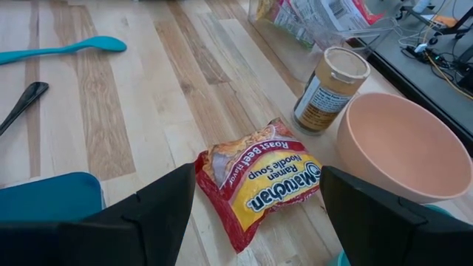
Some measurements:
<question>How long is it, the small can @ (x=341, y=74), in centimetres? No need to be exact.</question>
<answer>12</answer>
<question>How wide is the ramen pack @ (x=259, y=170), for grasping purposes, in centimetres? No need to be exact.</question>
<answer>12</answer>
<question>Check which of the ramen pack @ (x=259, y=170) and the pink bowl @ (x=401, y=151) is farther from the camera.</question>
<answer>pink bowl</answer>
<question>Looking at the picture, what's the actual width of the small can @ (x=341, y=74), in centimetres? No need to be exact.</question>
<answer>5</answer>
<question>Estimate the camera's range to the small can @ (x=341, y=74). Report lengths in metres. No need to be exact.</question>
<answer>0.27</answer>
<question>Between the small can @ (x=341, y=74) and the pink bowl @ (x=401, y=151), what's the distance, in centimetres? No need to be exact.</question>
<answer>16</answer>
